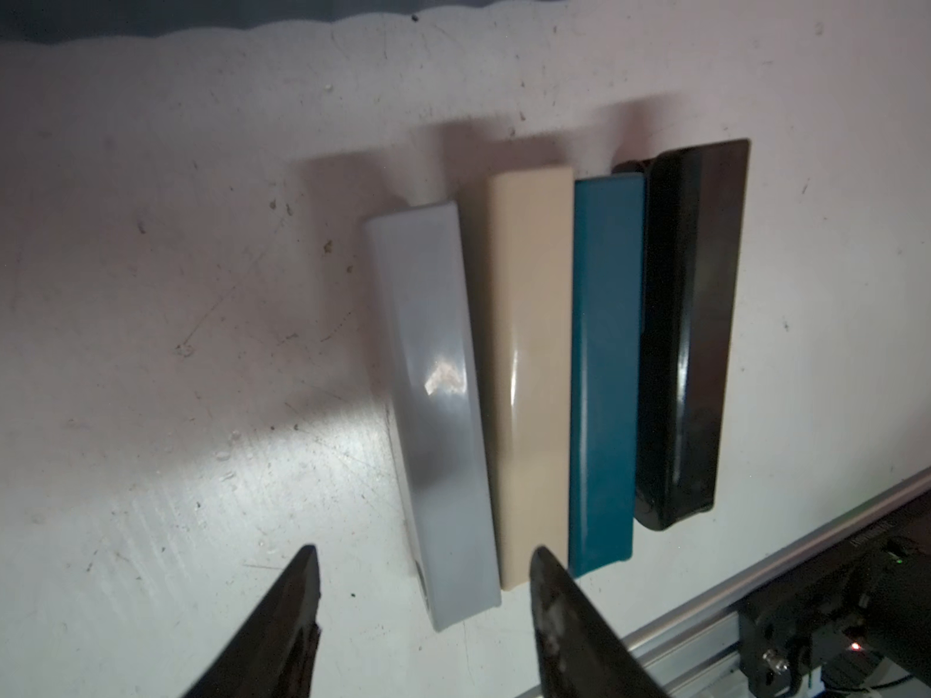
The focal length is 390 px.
Find: distance between gripper tips and the slim beige bar-shaped case seen at <518, 211>. Give it in cm. Reply in plain English. -> Distance from the fingertips to the slim beige bar-shaped case seen at <518, 211>: 9.2 cm.
Find: distance between gripper tips and the grey case seen at <412, 238>. Give it in cm. Reply in plain English. -> Distance from the fingertips to the grey case seen at <412, 238>: 7.8 cm.
